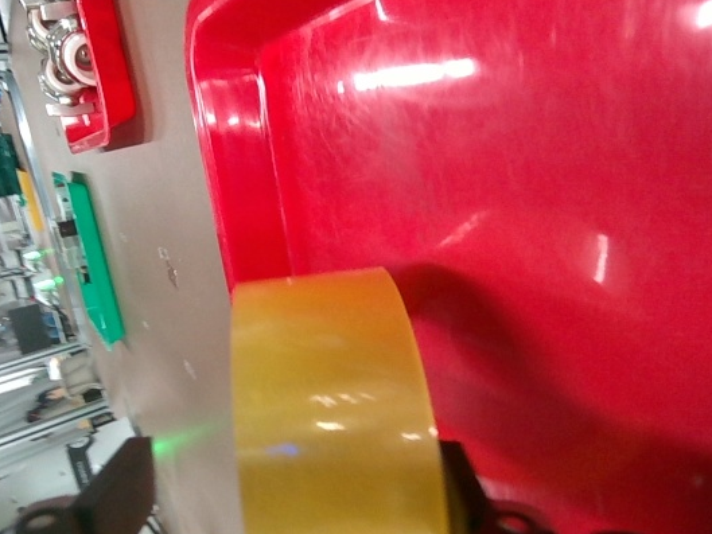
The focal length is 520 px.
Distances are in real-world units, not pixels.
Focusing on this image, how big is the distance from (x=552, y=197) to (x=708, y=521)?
0.281ft

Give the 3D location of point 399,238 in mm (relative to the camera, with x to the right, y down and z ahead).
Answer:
(16, -11, 195)

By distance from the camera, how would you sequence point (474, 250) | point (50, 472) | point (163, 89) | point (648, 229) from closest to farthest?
point (648, 229) → point (474, 250) → point (163, 89) → point (50, 472)

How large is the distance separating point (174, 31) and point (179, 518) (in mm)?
917

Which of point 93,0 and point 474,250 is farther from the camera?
point 93,0

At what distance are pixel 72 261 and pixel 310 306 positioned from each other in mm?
983

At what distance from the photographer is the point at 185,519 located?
913mm

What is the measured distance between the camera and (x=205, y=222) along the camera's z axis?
0.39 m

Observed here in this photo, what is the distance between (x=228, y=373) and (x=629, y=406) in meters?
0.36

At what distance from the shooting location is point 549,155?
0.13 metres

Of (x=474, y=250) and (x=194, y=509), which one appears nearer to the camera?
(x=474, y=250)

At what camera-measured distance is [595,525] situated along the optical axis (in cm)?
15.3

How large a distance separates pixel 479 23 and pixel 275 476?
12.8 centimetres

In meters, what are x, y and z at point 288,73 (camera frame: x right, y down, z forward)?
(-0.030, -0.085, 0.228)

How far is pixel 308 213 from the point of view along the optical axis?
0.25m

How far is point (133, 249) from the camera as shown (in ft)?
2.13

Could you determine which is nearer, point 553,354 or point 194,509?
point 553,354

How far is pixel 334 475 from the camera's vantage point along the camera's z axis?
0.410 feet

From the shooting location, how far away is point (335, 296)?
15.6cm

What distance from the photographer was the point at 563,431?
15.4cm

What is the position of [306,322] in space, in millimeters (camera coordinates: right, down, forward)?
(-14, 15, 146)

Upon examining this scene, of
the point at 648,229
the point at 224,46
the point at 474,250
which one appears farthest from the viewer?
the point at 224,46

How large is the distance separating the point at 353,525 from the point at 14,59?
1.75m
